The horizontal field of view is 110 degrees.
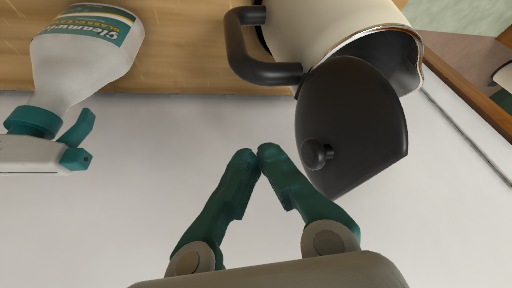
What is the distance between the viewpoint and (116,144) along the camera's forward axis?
341 mm

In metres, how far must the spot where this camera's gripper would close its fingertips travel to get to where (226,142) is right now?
0.26

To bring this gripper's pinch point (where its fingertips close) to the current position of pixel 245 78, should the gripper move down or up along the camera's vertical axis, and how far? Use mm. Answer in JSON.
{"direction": "up", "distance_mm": 75}

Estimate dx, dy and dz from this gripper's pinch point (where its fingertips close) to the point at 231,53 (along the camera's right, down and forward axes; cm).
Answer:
(-2.7, -10.1, 6.0)

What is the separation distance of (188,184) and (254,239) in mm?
143

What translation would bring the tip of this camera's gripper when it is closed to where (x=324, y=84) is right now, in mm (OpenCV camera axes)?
(49, -54, 12)

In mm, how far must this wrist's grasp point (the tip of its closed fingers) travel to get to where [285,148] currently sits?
268

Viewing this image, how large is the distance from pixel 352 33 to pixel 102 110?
1.533ft

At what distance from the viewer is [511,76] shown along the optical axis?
4.997 ft

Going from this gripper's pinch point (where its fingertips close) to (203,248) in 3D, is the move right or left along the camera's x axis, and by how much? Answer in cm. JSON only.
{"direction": "left", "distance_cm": 2.2}

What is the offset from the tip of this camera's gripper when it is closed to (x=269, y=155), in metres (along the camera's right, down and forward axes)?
(0.006, -0.003, -0.019)

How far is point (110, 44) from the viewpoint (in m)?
0.23

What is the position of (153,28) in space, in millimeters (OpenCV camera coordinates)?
(-176, -199, 309)

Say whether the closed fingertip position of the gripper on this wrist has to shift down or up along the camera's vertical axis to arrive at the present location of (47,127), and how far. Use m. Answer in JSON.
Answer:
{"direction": "up", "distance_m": 0.025}

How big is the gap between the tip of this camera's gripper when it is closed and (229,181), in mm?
31

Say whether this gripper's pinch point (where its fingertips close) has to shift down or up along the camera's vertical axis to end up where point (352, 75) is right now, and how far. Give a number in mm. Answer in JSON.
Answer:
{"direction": "up", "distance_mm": 51}

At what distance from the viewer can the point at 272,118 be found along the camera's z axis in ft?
1.40

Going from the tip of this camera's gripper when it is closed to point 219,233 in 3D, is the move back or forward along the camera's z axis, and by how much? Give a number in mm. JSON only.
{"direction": "back", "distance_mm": 40}

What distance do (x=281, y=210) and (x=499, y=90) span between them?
2.98 meters

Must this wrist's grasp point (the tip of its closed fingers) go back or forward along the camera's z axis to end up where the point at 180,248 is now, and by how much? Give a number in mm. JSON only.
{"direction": "back", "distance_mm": 49}
